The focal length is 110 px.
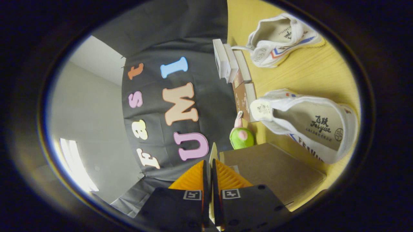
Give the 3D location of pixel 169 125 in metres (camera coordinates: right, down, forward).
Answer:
(-0.360, 0.050, 0.934)

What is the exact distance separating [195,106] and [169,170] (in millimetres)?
813

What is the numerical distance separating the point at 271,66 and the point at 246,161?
0.26 metres

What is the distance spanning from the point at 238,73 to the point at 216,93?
1.483ft

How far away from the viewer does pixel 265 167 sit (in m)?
0.17

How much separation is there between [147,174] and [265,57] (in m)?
1.57

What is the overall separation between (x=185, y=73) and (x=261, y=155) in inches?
36.83

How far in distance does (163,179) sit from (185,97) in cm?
104.4

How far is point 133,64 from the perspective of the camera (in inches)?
36.57

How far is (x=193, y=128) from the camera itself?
91.0 cm

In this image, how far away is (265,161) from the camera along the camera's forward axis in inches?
7.63

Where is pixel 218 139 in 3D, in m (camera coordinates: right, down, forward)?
(0.084, 0.189, 0.891)

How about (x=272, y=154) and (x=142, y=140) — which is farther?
(x=142, y=140)

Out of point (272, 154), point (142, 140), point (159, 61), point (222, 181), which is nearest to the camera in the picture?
point (222, 181)

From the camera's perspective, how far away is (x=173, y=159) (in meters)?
0.95

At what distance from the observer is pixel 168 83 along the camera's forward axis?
906 mm

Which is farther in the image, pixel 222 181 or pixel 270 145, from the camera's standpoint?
pixel 270 145

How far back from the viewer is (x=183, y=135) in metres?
0.92

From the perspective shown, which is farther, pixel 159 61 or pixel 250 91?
pixel 159 61

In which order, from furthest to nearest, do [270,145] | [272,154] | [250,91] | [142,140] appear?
1. [142,140]
2. [250,91]
3. [270,145]
4. [272,154]

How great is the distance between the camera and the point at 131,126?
102.0 centimetres

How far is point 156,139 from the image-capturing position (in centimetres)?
96.8

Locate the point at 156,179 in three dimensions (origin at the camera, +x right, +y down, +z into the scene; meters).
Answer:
(-0.635, 0.813, 0.975)
